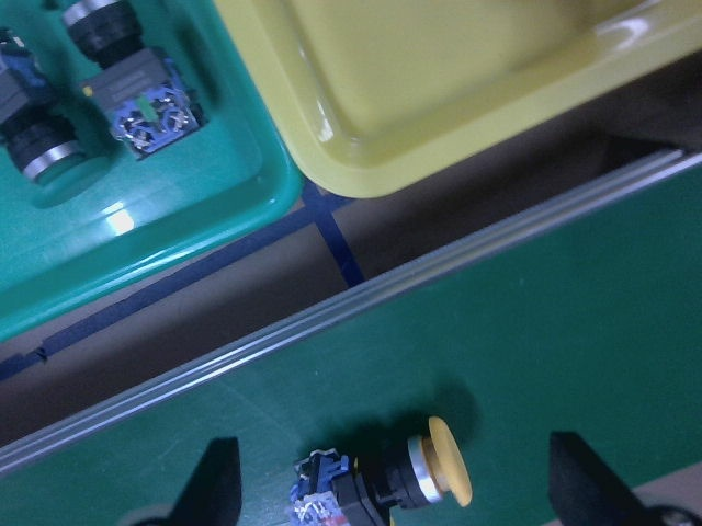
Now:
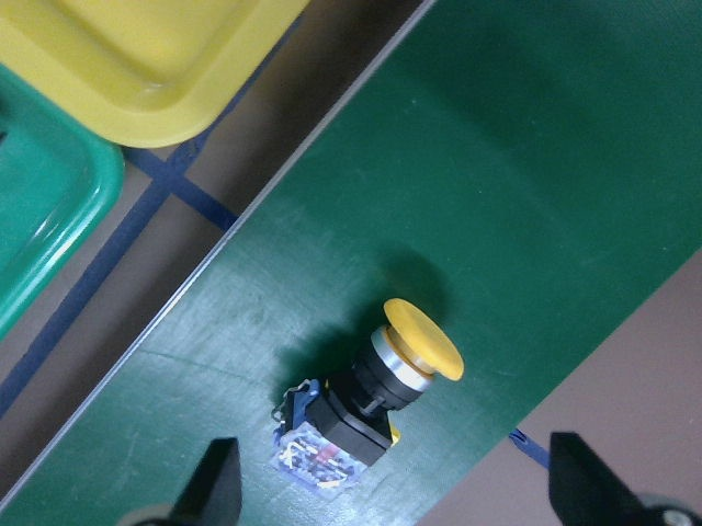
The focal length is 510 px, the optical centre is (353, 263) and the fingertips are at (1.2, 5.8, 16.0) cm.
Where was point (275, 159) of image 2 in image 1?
[409, 236]
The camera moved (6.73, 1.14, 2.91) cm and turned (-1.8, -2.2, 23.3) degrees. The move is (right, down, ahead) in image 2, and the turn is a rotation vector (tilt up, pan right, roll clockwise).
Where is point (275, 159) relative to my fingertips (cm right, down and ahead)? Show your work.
Match in image 1: (409, 236)
Lens distortion: small
Without the rotation = (409, 236) rotated by (1.8, 2.2, -23.3) degrees = (410, 196)
Shift in x = 410 - 275 = 135 px
Pixels from centre = 410 - 353 = 57 px
Depth = (focal length * move right - pixels from centre * move ahead) / shift = (510 * 6.73 - 57 * 2.91) / 135 = (3432.3 - 165.87) / 135 = 3266.43 / 135 = 24.2 cm
Right of the camera = (x - centre x) * depth / focal length = (275 - 353) * 24.2 / 510 = -3.7 cm
Down from the camera = (y - centre y) * depth / focal length = (159 - 263) * 24.2 / 510 = -4.9 cm
Offset = (right, down, depth) - fingertips = (-3.7, -4.9, 24.2) - (1.2, 5.8, 16.0) = (-4.9, -10.7, 8.2) cm
Between the fingers? no
